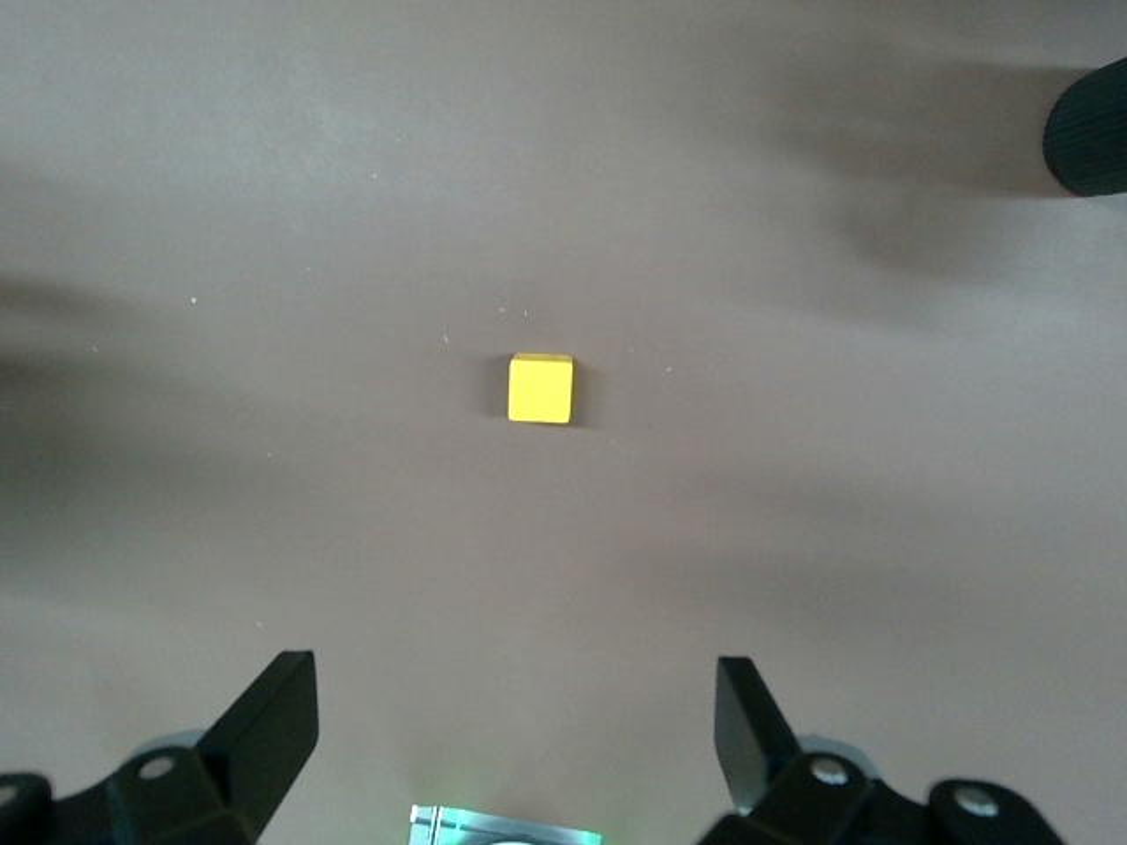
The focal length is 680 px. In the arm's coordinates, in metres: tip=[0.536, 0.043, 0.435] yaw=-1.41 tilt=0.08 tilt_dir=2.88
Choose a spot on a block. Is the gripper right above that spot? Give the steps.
Block: pixel (541, 388)
Going straight down, the gripper lands at: (564, 408)
Gap right in the image ~ -0.019 m
Gap up in the image ~ 0.016 m
Image right, in the arm's axes = (cos(yaw), sin(yaw)) = (cos(-1.41), sin(-1.41)) = (0.160, -0.987)
Image up, in the arm's axes = (-sin(yaw), cos(yaw)) = (0.987, 0.160)
Move = gap right * image right + gap up * image up = -0.019 * (0.160, -0.987) + 0.016 * (0.987, 0.160) = (0.013, 0.021) m
New position = tip + move = (0.536, 0.043) + (0.013, 0.021) = (0.549, 0.064) m
Distance to move = sqrt(0.013**2 + 0.021**2) = 0.025 m
Lined up (within 0.02 m)? 0.025 >= 0.02, so no
